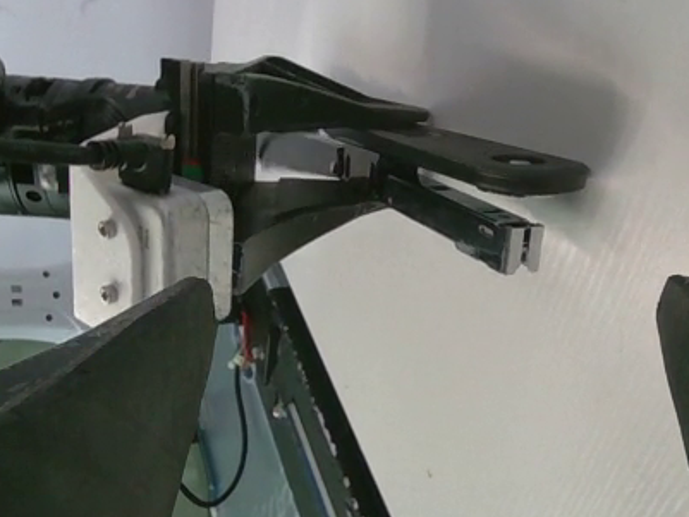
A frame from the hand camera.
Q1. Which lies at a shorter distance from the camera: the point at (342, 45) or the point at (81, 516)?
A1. point at (81, 516)

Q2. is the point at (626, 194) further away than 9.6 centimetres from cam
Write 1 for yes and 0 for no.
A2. 1

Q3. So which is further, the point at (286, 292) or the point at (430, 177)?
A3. point at (286, 292)

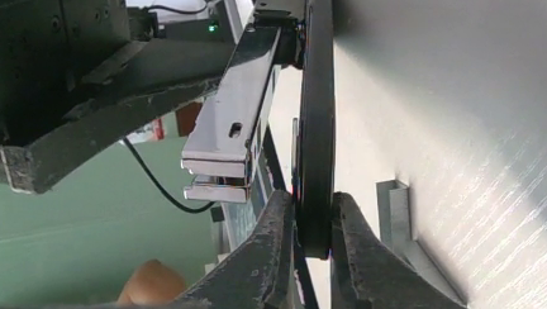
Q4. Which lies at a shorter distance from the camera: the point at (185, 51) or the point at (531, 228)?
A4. point at (531, 228)

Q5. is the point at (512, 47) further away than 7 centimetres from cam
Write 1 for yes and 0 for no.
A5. 1

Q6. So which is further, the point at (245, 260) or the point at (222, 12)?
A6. point at (222, 12)

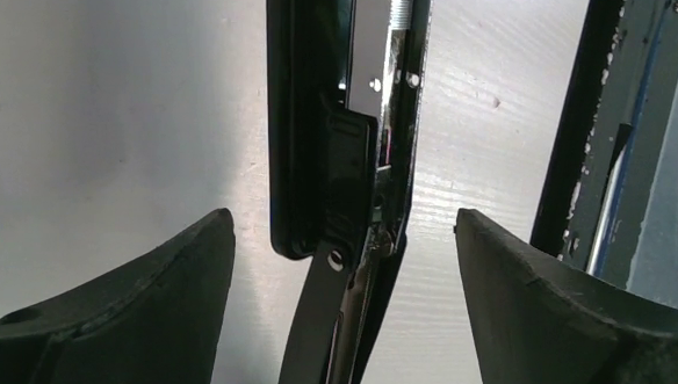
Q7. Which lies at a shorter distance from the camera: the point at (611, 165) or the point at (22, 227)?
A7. point at (22, 227)

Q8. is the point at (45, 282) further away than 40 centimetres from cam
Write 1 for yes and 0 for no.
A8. 0

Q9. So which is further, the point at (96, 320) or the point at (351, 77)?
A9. point at (351, 77)

